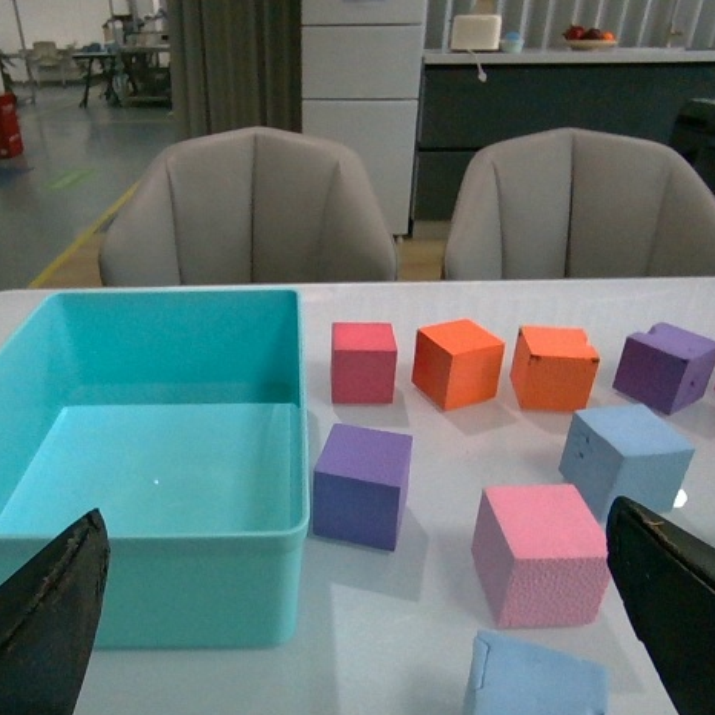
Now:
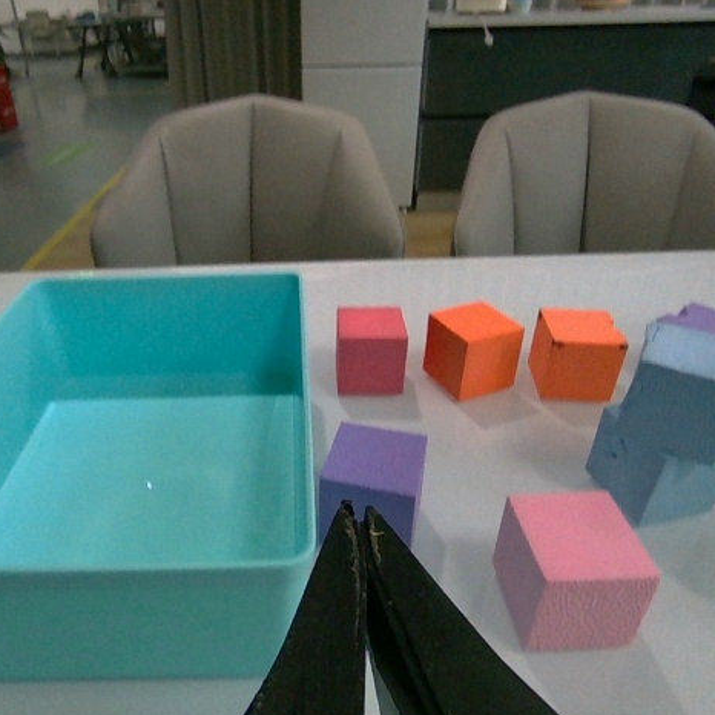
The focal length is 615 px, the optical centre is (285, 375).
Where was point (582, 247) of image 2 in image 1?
[566, 273]
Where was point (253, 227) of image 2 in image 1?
[254, 251]
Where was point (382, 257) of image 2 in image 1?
[376, 279]
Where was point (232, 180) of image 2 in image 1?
[234, 205]
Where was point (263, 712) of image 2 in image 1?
on the gripper
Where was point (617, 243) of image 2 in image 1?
[599, 269]
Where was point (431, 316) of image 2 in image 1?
[420, 332]
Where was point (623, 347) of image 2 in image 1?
[595, 361]
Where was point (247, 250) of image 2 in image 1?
[248, 272]
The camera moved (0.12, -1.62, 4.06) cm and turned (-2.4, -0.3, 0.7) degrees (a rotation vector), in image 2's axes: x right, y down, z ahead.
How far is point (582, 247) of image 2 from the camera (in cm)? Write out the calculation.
Match in image 1: (566, 273)
Lens distortion: small
Without the rotation = (566, 273) rotated by (2.4, 0.3, -0.7) degrees = (571, 243)
Parallax in x = 571 - 582 = -11 px
Pixels from centre = 571 - 285 = 286 px
Depth = (focal length * move right - pixels from centre * move ahead) / parallax = (615 * 0.12 - 286 * 4.06) / (-11) = (73.8 - 1161.16) / (-11) = -1087.36 / (-11) = 98.9 cm
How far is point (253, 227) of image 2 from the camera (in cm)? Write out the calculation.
Match in image 1: (254, 251)
Lens distortion: small
Without the rotation = (254, 251) rotated by (2.4, 0.3, -0.7) degrees = (255, 224)
Parallax in y = 224 - 227 = -3 px, too small to triangulate
Depth ~ 103.4 cm
